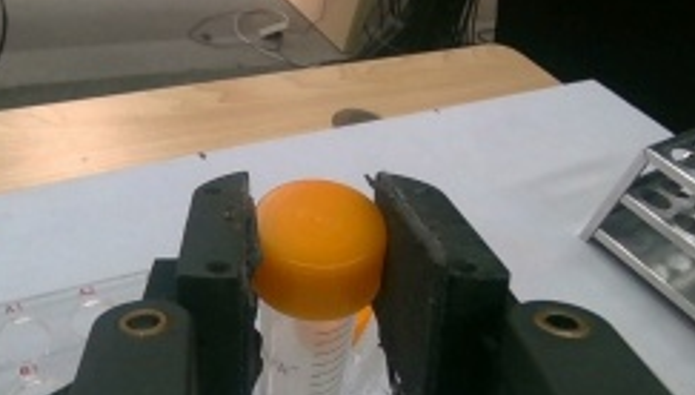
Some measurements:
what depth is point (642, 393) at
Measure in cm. The camera is 6.5 centimeters from point (642, 393).
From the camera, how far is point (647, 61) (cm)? Estimated at 122.4 centimeters.
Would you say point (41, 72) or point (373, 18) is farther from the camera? point (373, 18)
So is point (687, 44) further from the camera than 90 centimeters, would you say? Yes
